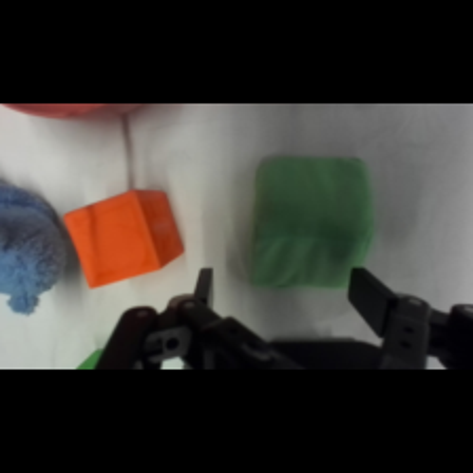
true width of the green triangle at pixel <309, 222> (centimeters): 7.0
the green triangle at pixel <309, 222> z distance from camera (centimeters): 15.6
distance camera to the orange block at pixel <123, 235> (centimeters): 17.1
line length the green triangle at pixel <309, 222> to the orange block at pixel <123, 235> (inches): 4.8
